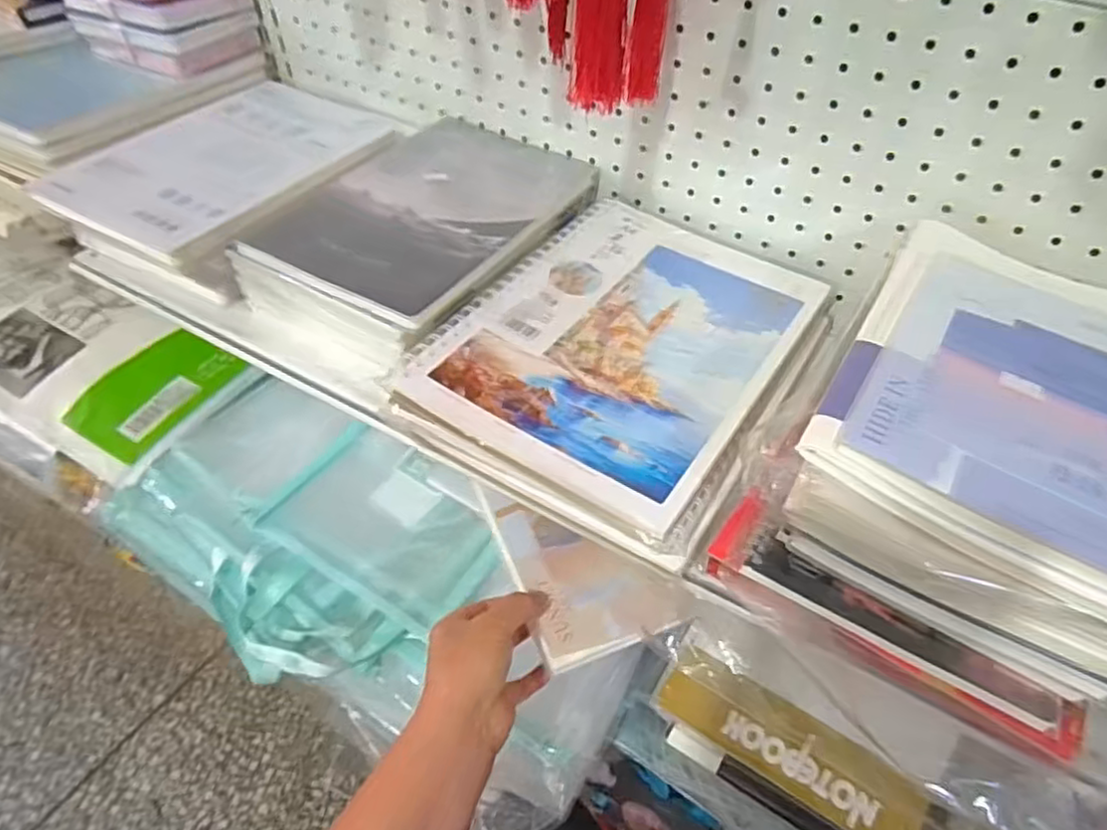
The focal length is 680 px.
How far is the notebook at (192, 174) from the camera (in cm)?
60.5
